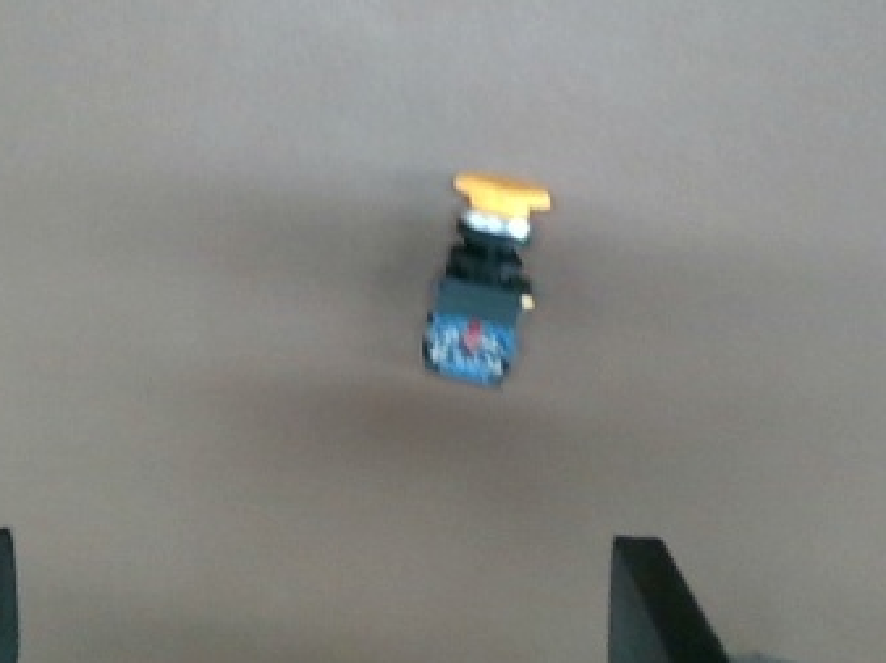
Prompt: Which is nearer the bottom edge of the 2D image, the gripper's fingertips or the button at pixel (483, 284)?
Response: the gripper's fingertips

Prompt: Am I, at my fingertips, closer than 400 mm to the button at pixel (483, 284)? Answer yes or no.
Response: yes

